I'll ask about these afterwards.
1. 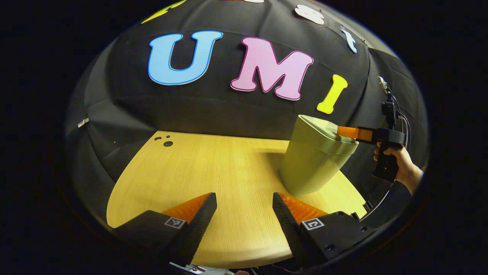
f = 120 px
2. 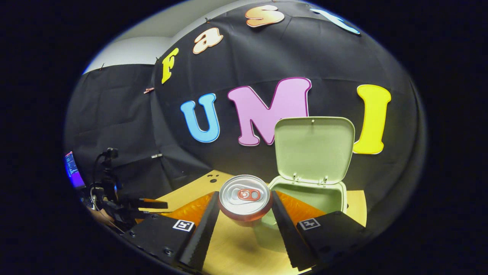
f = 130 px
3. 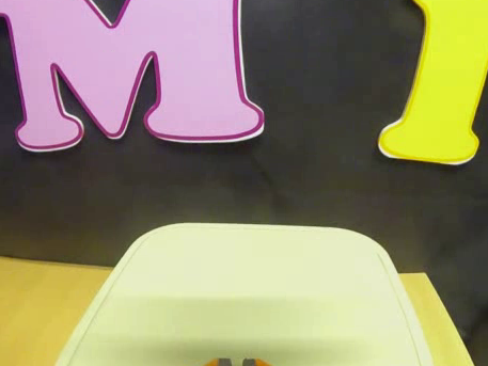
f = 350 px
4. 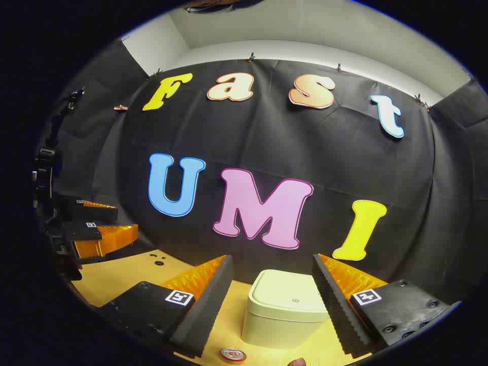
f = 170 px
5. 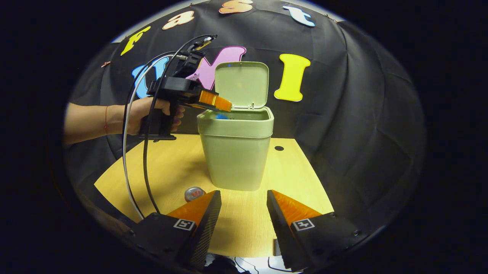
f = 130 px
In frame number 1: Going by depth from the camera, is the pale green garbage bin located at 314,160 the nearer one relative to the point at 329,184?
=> yep
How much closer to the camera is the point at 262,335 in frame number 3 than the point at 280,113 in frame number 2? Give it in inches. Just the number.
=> 10.0
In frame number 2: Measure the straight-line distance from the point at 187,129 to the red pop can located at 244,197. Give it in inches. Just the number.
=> 28.6
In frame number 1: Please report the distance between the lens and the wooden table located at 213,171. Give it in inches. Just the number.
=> 18.5
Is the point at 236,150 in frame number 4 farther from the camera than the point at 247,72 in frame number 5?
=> yep
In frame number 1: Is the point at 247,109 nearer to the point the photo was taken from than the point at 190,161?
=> nope
